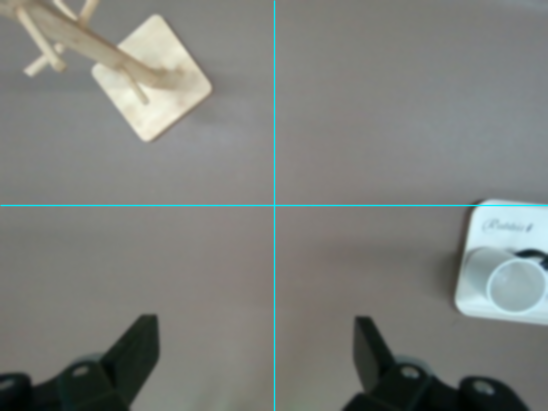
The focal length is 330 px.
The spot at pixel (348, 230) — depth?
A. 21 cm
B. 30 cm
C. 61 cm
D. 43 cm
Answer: C.
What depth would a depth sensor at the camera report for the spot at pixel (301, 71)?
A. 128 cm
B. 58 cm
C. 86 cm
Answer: B.
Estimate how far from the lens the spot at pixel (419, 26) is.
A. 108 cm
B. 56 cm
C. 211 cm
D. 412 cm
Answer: B.
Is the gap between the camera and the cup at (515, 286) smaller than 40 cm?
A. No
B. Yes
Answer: A.
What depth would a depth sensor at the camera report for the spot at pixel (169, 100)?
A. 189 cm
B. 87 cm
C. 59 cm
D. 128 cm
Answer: C.
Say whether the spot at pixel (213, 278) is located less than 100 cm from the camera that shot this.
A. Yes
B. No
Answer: A.
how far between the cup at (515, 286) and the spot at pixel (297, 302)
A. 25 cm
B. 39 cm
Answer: B.
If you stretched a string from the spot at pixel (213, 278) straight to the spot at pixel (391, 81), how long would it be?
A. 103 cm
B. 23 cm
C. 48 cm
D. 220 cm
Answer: C.
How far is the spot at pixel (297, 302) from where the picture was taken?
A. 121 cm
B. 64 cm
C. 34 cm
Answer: B.
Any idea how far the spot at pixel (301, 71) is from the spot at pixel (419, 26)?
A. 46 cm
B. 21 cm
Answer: B.
